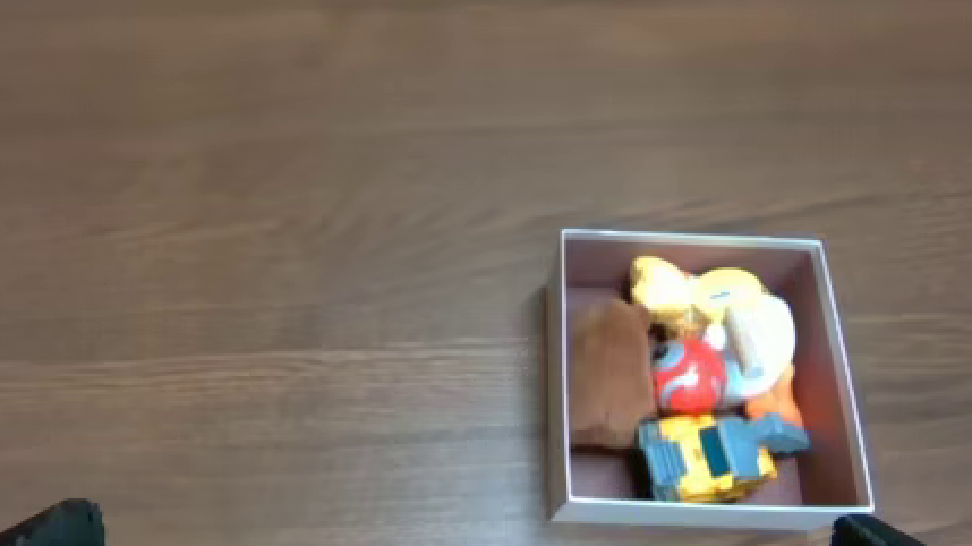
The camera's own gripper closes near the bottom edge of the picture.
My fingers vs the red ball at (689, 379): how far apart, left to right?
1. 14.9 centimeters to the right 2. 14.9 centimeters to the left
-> 1.
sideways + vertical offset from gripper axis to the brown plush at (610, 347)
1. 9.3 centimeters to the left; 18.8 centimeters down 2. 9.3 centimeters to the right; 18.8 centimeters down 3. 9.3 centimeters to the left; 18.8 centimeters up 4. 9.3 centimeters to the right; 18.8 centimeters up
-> 2.
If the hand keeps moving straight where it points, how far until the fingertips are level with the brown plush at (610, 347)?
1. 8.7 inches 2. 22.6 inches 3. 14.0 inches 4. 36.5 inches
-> 3.
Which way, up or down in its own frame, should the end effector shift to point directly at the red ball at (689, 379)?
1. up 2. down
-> 2.
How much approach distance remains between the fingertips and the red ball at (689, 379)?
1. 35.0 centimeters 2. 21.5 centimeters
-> 1.
